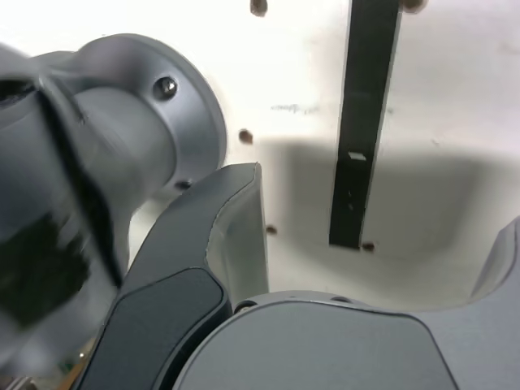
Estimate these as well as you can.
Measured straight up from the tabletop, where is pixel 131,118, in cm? approximately 3.8 cm
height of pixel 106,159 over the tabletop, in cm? approximately 6.7 cm
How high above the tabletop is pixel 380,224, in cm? approximately 0.0 cm
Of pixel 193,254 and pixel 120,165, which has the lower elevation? pixel 120,165
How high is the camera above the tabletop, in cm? approximately 15.6 cm
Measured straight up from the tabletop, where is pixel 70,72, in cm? approximately 2.3 cm
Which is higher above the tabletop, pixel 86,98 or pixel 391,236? pixel 86,98
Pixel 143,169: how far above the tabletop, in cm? approximately 5.1 cm
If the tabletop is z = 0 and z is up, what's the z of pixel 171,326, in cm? approximately 12.9 cm
